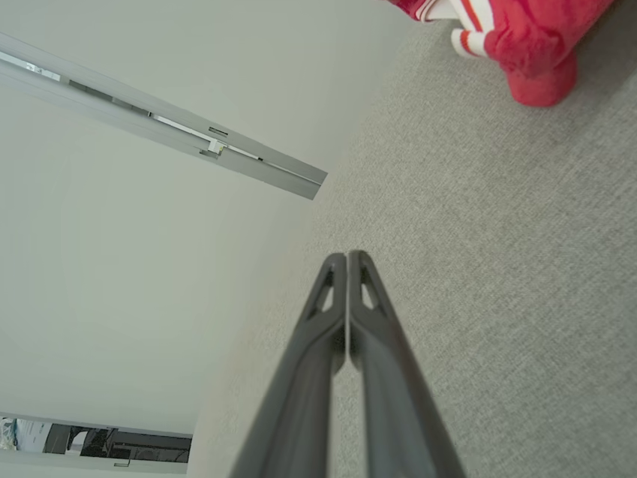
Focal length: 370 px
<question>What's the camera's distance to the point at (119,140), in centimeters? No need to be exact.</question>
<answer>69</answer>
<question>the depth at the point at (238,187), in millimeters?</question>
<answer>784</answer>
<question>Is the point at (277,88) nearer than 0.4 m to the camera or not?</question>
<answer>no</answer>
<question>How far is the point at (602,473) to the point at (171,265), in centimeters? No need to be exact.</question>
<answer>87</answer>
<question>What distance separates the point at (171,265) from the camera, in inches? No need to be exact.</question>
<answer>34</answer>
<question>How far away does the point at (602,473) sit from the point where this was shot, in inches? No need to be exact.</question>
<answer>5</answer>
